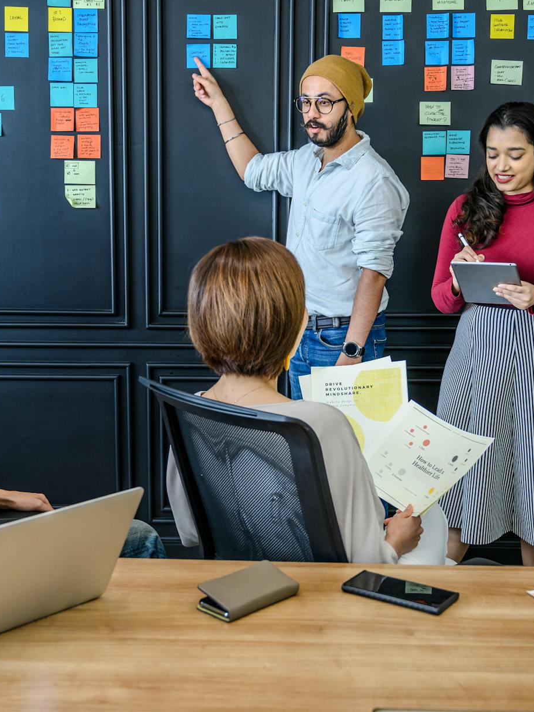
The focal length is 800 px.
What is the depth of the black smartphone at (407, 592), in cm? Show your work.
Edge pixels: (348, 579), (451, 605)
Real size across the line of sight ≈ 15.2 cm
Size in the image = √((451 − 348)² + (605 − 579)²) = 106 px
Depth = focal length × real size ÷ size in the image = 800 × 15.2 ÷ 106 = 114.7 cm
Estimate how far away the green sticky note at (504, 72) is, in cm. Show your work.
Edge pixels: (490, 72), (522, 72)
Real size across the line of sight ≈ 12.7 cm
Size in the image = 522 − 490 = 32 px
Depth = focal length × real size ÷ size in the image = 800 × 12.7 ÷ 32 = 317.5 cm
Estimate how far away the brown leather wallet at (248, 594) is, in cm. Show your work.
Edge pixels: (198, 609), (288, 575)
Real size across the line of sight ≈ 13.5 cm
Size in the image = √((288 − 198)² + (609 − 575)²) = 96 px
Depth = focal length × real size ÷ size in the image = 800 × 13.5 ÷ 96 = 112.5 cm
